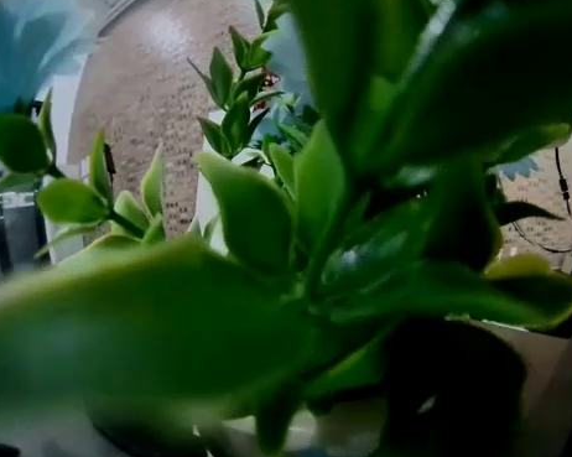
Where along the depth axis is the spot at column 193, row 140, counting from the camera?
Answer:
roughly 1.82 m
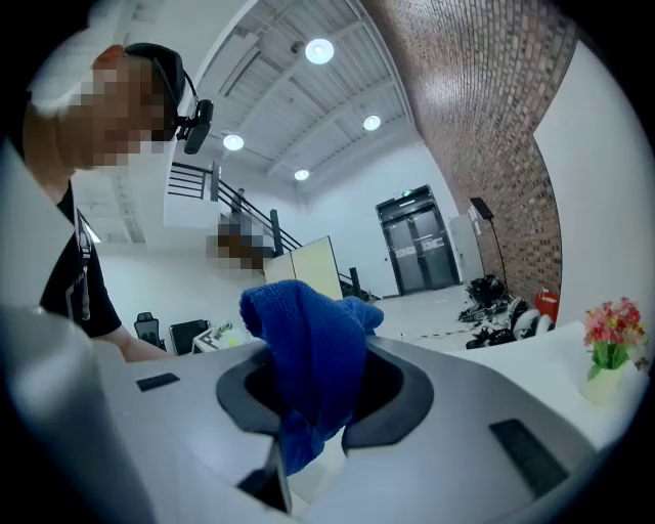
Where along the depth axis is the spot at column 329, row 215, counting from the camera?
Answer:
roughly 6.57 m
